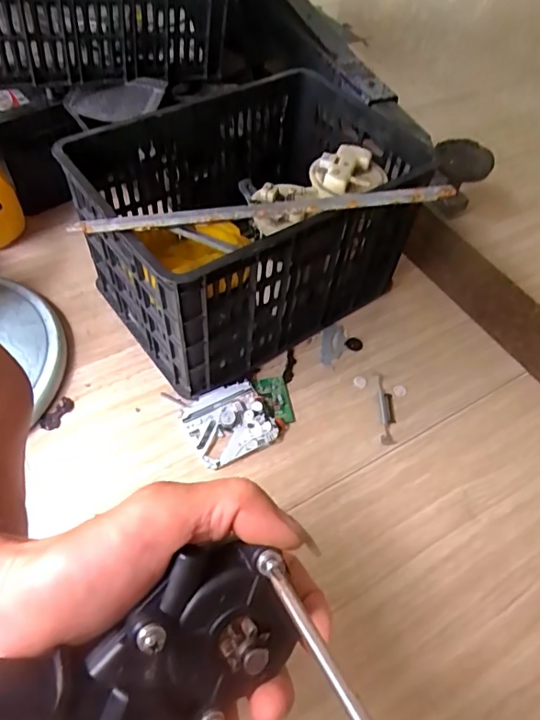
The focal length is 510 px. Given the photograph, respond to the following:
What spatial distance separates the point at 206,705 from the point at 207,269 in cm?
45.4

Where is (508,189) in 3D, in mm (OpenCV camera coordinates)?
(558, -399, 1200)

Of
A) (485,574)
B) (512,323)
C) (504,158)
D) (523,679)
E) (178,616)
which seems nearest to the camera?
(178,616)

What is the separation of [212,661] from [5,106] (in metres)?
0.906

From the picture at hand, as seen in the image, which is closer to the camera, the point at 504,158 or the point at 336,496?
the point at 336,496

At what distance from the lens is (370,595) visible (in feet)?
2.127

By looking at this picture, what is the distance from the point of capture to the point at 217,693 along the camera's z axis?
0.198 metres

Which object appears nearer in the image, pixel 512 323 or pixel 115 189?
pixel 115 189

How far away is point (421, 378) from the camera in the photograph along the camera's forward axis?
2.813ft

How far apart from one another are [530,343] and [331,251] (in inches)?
17.09

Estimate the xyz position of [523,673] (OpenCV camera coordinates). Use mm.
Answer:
(301, 373, 609)

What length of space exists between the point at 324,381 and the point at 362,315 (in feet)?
0.554

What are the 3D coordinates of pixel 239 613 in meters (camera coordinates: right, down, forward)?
(-0.012, 0.097, 0.196)

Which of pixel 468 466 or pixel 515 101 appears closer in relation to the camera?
pixel 468 466

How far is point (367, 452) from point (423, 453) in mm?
87

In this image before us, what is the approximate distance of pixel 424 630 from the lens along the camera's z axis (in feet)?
2.069

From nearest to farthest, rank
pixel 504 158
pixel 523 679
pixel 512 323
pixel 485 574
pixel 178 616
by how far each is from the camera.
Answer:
pixel 178 616 → pixel 523 679 → pixel 485 574 → pixel 512 323 → pixel 504 158

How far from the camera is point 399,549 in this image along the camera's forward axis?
68.9 cm

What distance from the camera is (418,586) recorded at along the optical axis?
662 millimetres

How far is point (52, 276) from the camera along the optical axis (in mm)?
920

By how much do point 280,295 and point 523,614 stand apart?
529mm

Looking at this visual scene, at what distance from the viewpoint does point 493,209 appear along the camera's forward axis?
114.2 centimetres

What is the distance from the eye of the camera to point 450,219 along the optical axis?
1.100 m
